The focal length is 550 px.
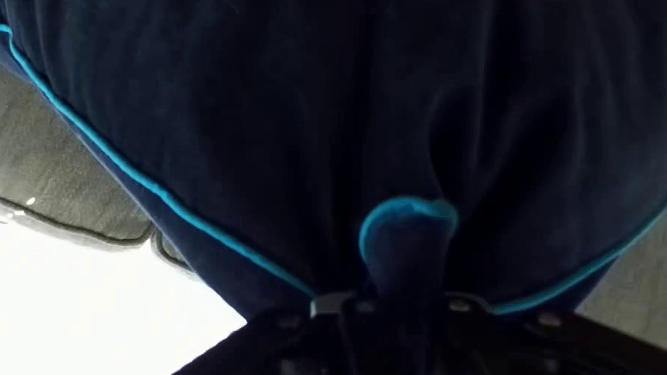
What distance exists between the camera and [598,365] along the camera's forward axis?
11.1cm

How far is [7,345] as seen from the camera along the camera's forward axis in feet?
2.50

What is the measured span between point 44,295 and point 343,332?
781 millimetres

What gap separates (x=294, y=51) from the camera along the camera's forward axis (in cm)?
18.4

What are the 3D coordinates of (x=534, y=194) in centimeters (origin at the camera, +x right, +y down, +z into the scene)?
(6.1, 0.3, 17.4)

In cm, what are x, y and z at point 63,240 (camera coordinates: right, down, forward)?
(-35.7, 7.0, 69.1)

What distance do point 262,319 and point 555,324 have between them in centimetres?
6.3

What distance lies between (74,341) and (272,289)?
75.9 centimetres

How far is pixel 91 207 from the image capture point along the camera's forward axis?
0.67 metres

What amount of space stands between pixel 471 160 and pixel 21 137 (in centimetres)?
60.3

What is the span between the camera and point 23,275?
741mm

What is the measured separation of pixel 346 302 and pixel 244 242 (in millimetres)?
47

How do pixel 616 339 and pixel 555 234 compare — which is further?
pixel 555 234

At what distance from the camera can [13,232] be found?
719 millimetres

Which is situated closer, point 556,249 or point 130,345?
point 556,249

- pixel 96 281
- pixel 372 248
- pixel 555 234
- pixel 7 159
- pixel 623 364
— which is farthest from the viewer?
pixel 96 281

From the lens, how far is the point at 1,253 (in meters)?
0.72

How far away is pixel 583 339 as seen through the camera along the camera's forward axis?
117 mm

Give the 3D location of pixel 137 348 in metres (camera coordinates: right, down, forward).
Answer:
(-0.310, 0.256, 0.831)

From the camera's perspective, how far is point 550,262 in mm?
170

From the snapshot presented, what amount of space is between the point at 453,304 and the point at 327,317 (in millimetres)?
30

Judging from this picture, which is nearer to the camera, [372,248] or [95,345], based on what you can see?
[372,248]

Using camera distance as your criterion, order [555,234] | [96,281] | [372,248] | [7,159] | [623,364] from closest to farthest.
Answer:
[623,364]
[372,248]
[555,234]
[7,159]
[96,281]
